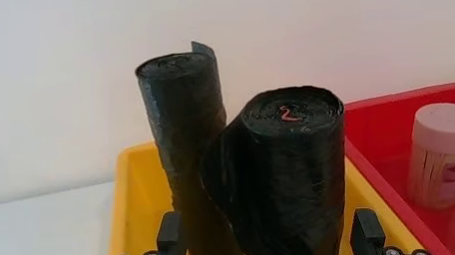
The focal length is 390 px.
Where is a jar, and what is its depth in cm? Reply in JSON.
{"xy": [445, 127], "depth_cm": 29.7}
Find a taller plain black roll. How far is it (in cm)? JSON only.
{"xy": [274, 165], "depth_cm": 14.7}
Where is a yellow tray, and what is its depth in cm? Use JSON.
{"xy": [143, 195], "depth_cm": 36.0}
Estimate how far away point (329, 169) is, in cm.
15.2
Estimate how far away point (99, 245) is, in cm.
34.2
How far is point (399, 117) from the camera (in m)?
0.388
